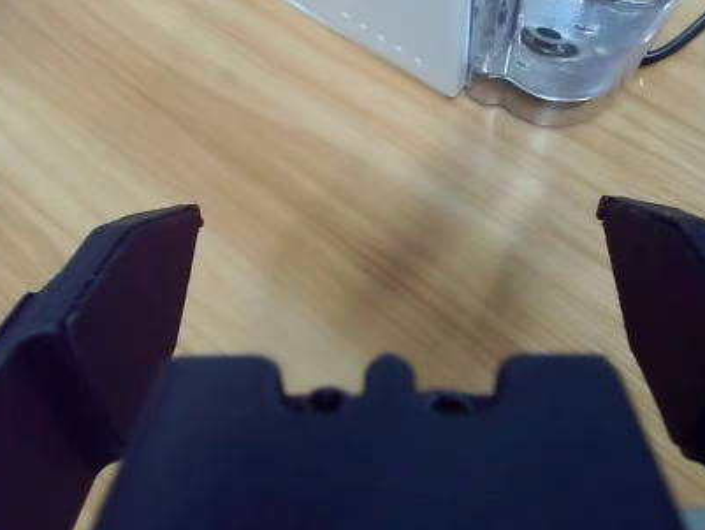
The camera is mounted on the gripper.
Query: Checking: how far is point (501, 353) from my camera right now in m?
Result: 0.233 meters
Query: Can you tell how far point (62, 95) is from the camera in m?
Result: 0.307 meters
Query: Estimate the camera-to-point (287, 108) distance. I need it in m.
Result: 0.280 meters
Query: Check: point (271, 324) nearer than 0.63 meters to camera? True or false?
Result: True
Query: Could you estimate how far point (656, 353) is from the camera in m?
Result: 0.094 meters
